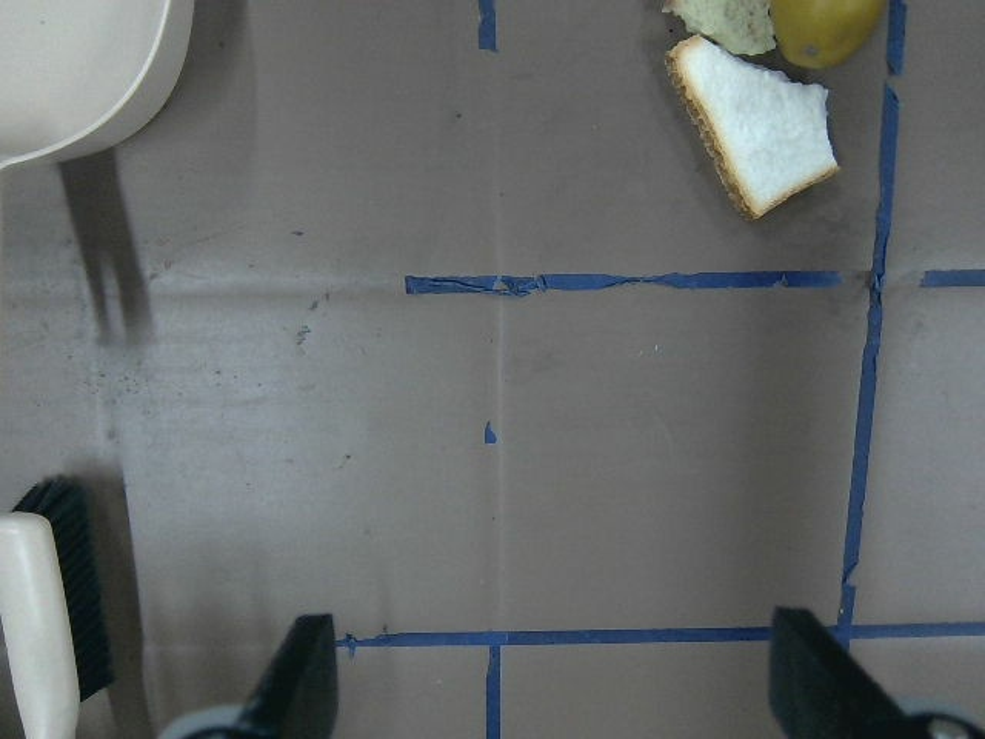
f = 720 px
1. Cropping away the half of the image without the yellow-green fruit at (819, 31), which half would be kept, left or right?
A: right B: left
A
2. In a left-to-right mirrored copy of this picture, which half holds the yellow-green fruit at (819, 31): right or left?
A: right B: left
B
